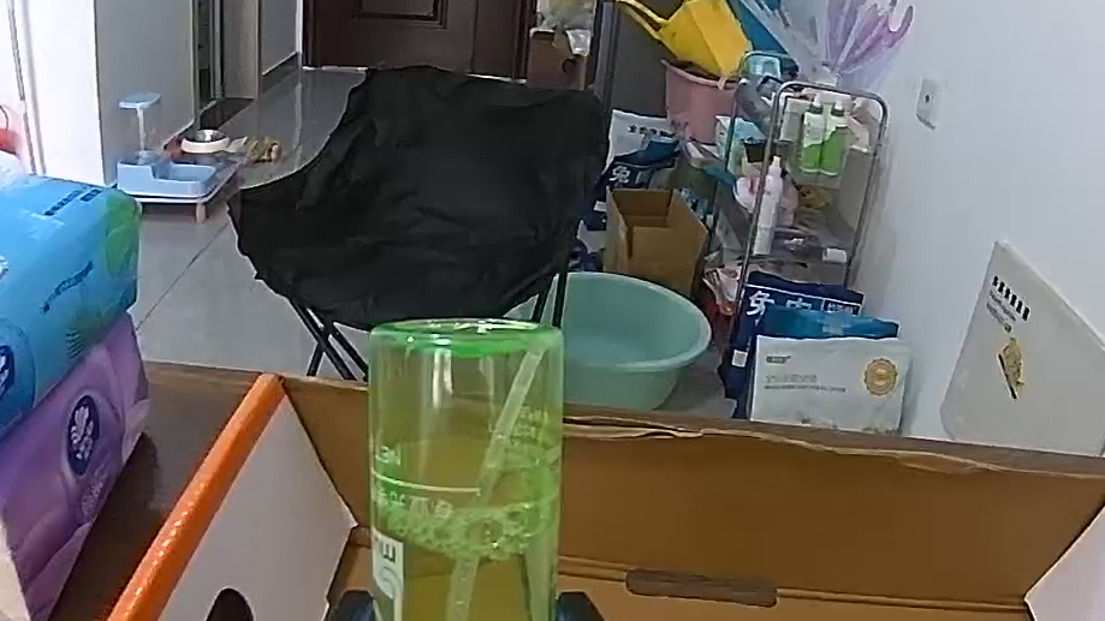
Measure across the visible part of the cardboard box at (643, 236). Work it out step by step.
True span ≈ 22.8 cm
Edges: (609, 229), (703, 249)
Span in the image = √((703 − 609)² + (249 − 229)²) = 96 px
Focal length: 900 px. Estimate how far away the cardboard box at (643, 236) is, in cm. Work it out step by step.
Depth = focal length × true span ÷ span in the image = 900 × 22.8 ÷ 96 = 213.8 cm
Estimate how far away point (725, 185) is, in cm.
202.5
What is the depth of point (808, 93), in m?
1.686
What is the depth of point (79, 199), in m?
0.317
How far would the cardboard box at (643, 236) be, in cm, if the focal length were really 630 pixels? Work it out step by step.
Depth = focal length × true span ÷ span in the image = 630 × 22.8 ÷ 96 = 149.6 cm
